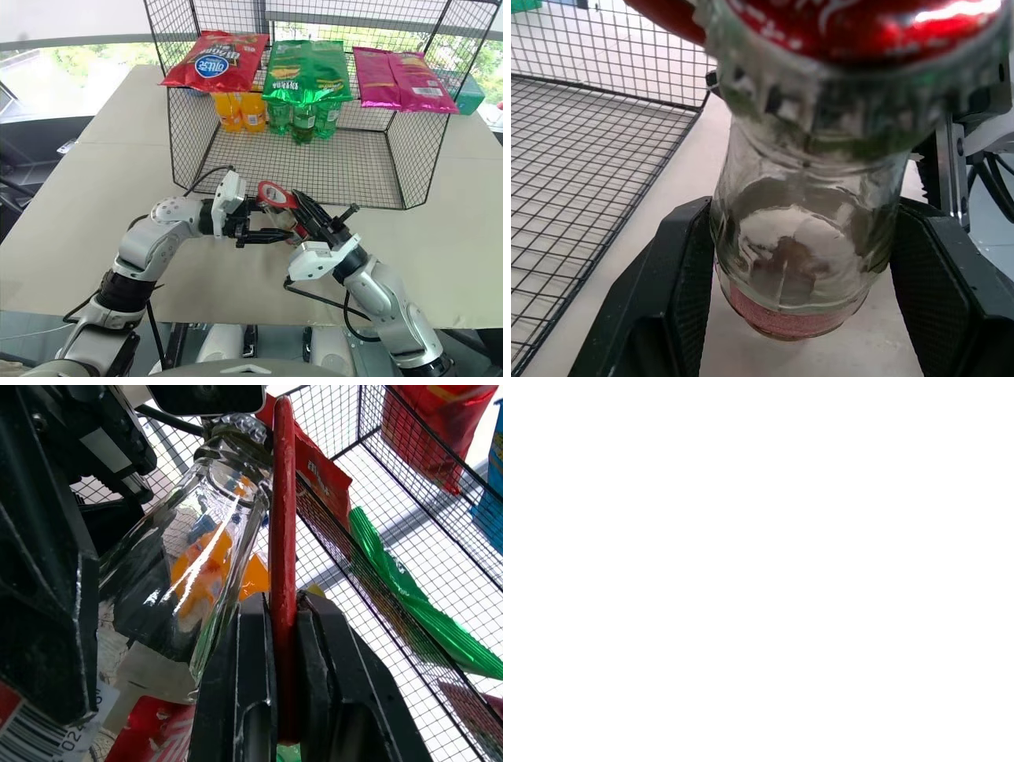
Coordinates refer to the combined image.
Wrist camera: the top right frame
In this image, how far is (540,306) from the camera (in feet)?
0.537

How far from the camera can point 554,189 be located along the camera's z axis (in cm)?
23.2

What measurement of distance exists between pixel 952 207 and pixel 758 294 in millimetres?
70

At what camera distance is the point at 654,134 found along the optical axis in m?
0.313

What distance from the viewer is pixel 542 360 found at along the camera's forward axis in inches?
5.65

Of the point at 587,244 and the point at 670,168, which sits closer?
the point at 587,244

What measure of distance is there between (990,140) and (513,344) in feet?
0.672

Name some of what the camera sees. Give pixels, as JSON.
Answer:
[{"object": "glass bottle", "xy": [802, 236]}]

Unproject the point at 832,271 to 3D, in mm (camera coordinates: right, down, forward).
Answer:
(15, 19, 78)

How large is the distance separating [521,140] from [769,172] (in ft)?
0.924

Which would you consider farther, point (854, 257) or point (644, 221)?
point (644, 221)

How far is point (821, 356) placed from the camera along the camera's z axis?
0.514ft

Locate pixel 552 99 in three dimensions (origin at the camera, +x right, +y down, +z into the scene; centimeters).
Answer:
(-20.3, -8.6, 34.0)

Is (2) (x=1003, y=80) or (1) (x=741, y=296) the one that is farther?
(2) (x=1003, y=80)

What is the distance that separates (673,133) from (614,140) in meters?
0.049

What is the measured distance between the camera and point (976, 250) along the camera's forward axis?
2.63 inches

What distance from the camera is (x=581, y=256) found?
19.1cm

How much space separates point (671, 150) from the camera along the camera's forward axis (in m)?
0.292
